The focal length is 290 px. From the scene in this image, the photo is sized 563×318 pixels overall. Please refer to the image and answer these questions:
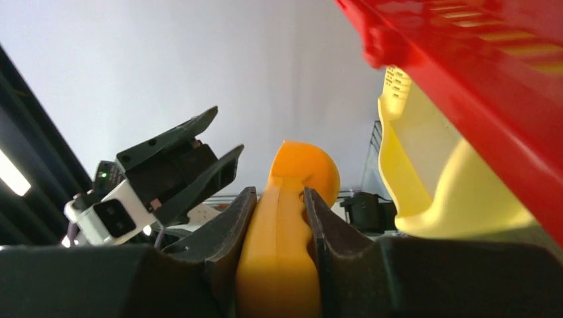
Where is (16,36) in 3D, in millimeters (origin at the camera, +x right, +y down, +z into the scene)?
(-611, -284, 661)

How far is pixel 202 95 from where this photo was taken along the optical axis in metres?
0.773

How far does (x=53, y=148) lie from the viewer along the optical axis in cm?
218.9

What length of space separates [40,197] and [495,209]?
274.0 centimetres

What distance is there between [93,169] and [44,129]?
1626 millimetres

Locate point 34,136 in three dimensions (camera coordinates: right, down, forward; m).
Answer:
(-1.781, -0.151, 2.059)

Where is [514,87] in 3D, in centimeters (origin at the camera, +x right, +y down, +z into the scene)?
(7.6, -2.3, 9.1)

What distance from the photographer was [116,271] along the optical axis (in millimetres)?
34

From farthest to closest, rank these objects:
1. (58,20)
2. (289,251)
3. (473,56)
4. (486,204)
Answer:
(58,20) → (486,204) → (473,56) → (289,251)

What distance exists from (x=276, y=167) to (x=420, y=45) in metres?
0.103

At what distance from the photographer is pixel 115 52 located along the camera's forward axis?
69.1cm

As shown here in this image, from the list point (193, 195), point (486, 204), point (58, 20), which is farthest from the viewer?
point (58, 20)

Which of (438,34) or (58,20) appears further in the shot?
(58,20)

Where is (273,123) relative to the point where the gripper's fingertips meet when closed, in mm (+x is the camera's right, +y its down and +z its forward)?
(-10, -117, 687)

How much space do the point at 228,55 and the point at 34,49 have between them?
18.32 inches

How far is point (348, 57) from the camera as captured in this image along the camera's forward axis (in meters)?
0.713

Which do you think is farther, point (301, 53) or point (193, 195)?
point (301, 53)

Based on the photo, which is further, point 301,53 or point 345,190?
point 345,190

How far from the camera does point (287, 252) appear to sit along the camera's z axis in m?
0.082

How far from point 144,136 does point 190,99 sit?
0.667 feet

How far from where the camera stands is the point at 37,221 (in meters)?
2.086

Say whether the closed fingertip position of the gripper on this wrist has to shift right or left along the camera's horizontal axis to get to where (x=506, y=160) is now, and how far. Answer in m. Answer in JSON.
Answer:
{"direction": "right", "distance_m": 0.069}

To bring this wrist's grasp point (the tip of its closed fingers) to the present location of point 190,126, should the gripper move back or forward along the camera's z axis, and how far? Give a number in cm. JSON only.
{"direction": "forward", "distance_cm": 15.6}

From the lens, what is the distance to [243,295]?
0.247 ft

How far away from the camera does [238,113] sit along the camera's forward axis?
0.813 meters

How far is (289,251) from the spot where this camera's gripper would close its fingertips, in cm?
6.8

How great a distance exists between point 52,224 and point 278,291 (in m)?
2.859
